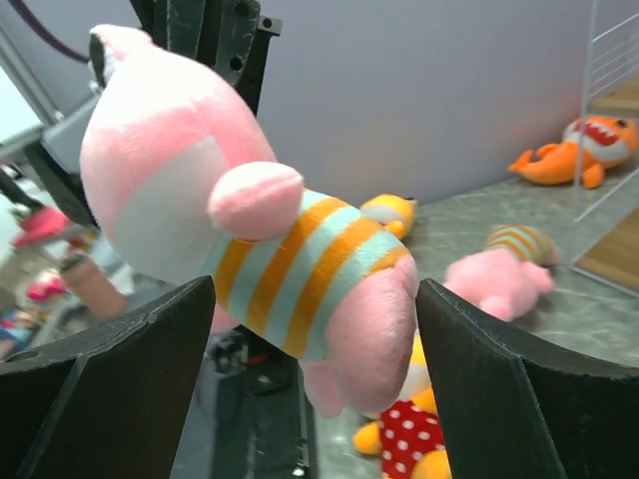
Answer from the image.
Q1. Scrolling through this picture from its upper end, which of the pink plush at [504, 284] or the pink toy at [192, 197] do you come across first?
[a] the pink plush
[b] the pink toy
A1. b

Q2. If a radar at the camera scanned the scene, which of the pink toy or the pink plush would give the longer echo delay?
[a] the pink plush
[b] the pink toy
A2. a

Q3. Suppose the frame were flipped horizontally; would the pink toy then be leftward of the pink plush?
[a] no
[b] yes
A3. a

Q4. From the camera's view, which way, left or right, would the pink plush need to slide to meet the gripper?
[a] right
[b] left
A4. b

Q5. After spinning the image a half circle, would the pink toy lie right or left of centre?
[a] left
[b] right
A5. b

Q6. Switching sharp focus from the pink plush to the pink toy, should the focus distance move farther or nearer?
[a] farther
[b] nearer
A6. b

